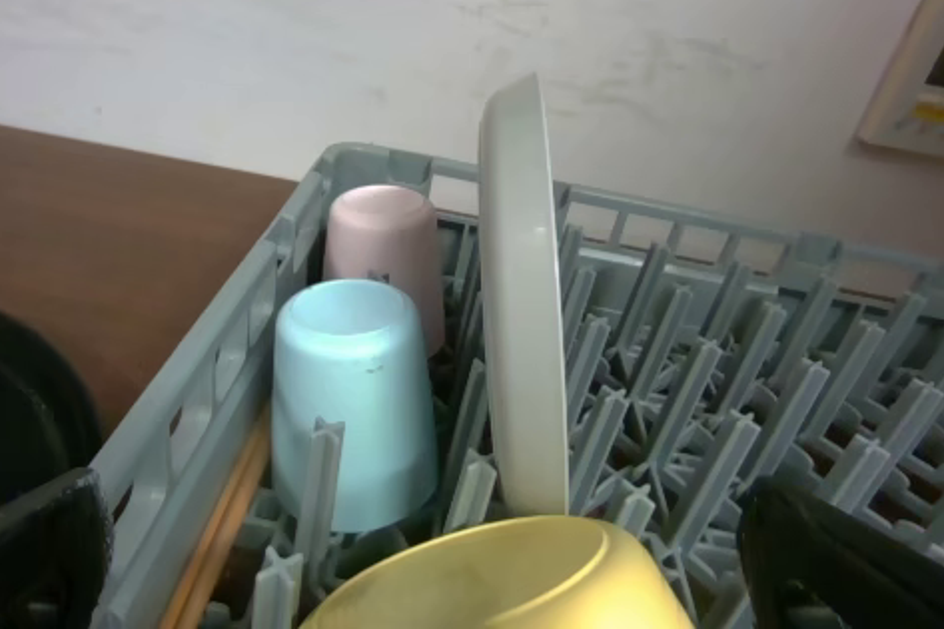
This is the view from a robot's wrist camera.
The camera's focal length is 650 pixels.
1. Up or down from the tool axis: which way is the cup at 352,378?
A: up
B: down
B: down
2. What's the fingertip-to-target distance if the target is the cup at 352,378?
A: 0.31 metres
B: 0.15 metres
B: 0.15 metres
